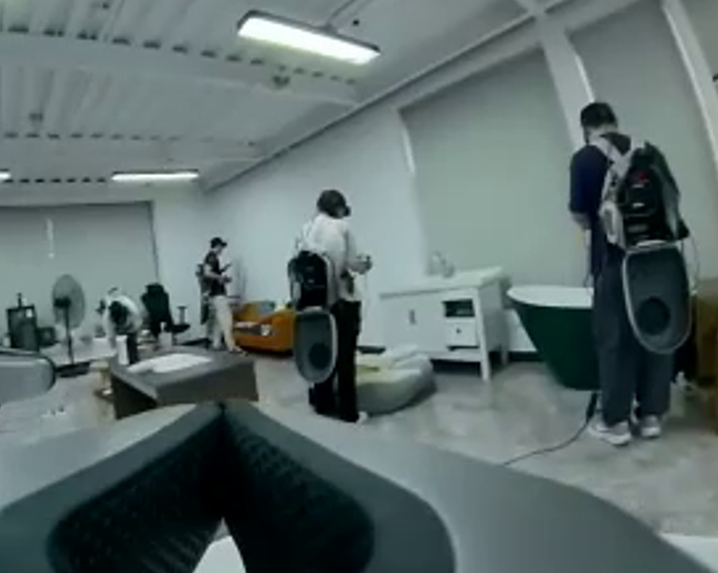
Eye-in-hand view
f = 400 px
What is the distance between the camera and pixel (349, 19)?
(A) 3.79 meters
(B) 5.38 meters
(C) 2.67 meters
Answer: (C) 2.67 meters
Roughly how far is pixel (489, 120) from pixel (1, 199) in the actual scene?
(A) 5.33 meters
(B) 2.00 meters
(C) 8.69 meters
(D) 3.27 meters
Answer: (A) 5.33 meters
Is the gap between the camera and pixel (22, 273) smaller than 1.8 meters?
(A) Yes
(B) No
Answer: (B) No
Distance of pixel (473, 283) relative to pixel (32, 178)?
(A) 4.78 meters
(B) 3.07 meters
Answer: (A) 4.78 meters
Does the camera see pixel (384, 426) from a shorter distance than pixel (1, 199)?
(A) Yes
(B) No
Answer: (A) Yes
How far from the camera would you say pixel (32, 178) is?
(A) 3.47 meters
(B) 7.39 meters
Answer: (A) 3.47 meters
